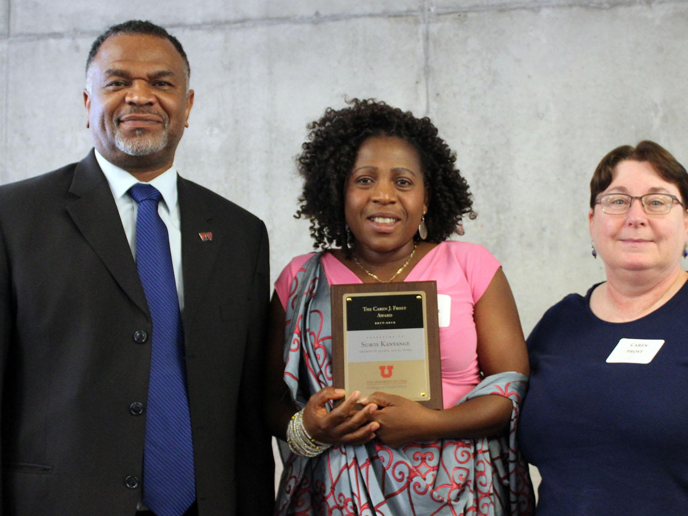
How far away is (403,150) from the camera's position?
224 cm

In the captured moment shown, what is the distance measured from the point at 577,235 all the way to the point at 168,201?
8.09 ft

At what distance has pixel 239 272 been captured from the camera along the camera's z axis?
217cm

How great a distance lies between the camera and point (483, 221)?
3895 millimetres

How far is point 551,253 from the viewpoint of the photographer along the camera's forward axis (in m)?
3.85

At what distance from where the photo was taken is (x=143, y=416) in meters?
1.86

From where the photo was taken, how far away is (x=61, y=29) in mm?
4357

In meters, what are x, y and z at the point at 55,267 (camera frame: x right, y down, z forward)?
(-0.75, 0.02, 1.88)

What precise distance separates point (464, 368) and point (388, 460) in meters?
0.36

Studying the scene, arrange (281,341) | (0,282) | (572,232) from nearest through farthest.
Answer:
(0,282), (281,341), (572,232)

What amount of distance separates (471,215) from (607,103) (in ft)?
5.92

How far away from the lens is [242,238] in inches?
88.6

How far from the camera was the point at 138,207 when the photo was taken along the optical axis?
207 centimetres

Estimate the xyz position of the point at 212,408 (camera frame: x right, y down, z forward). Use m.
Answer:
(-0.36, 0.42, 1.99)

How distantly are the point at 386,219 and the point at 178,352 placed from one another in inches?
28.4

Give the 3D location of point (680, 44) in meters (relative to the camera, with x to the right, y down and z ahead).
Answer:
(1.83, -1.16, 3.81)

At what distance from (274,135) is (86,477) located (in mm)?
2629

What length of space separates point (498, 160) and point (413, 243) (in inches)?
68.7

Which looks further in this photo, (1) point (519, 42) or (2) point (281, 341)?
(1) point (519, 42)

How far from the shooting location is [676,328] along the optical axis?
1846mm

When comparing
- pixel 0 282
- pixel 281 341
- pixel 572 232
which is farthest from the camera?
pixel 572 232

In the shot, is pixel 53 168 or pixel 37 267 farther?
pixel 53 168
